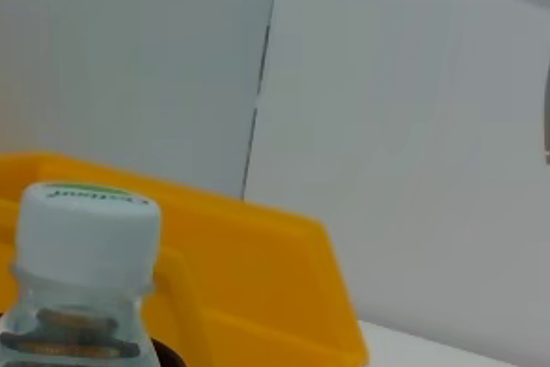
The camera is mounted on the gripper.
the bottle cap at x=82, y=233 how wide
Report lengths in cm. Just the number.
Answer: 3.0
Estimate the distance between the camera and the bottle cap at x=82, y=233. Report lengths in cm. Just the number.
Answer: 23.4
